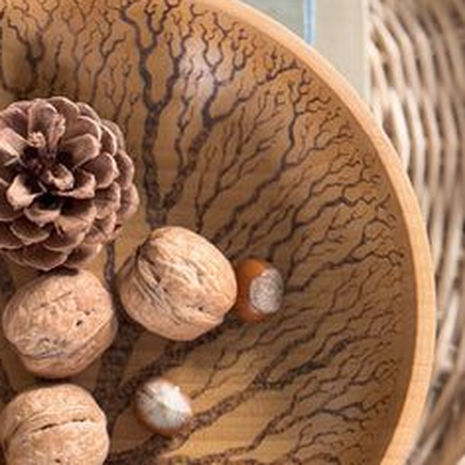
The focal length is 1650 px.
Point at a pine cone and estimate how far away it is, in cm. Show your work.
Position in the image: (50, 184)
Edges: (0, 251), (99, 117)
Apparent size = sqrt((99 - 0)^2 + (251 - 117)^2) = 167 px
Actual size ≈ 5.6 cm
Distance from the camera = focal length * actual size / apparent size = 1650 * 5.6 / 167 = 55.3 cm
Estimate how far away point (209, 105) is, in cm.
60.8
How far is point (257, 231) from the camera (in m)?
0.610
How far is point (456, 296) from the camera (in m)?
0.657
